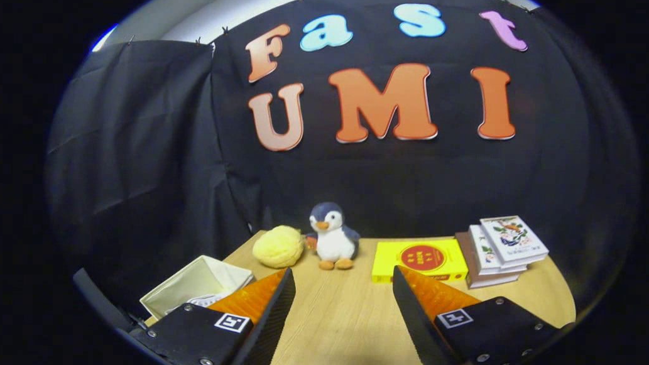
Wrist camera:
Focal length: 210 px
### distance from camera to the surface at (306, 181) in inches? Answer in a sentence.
Looking through the camera, the surface at (306, 181) is about 35.9 in away.

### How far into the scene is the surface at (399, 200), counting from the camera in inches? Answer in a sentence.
The camera sees the surface at (399, 200) at a depth of 29.1 in.

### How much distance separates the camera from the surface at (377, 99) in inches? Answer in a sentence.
Looking through the camera, the surface at (377, 99) is about 25.9 in away.

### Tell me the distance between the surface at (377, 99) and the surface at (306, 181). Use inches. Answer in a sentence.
The real-world distance between the surface at (377, 99) and the surface at (306, 181) is approximately 19.5 in.

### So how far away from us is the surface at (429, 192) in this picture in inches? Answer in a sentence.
The camera's distance to the surface at (429, 192) comes out to 26.6 in.

